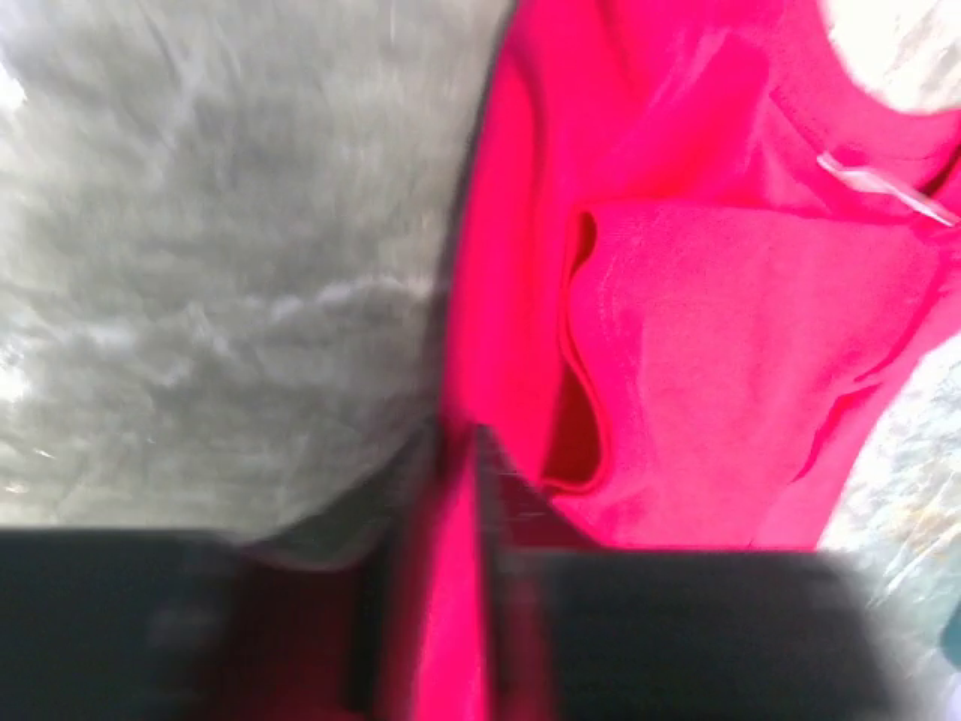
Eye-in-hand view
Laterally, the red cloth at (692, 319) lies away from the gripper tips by 8.0 centimetres to the right.
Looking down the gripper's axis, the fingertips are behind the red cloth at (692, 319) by 6.2 centimetres.
